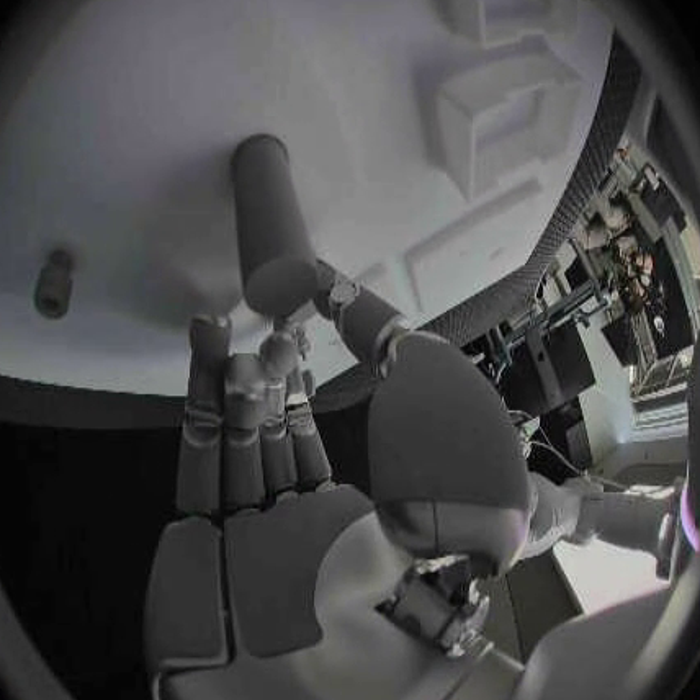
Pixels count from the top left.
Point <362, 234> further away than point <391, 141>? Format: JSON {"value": true}
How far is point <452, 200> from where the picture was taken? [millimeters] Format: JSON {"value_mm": 111}
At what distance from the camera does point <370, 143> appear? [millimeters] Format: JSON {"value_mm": 70}
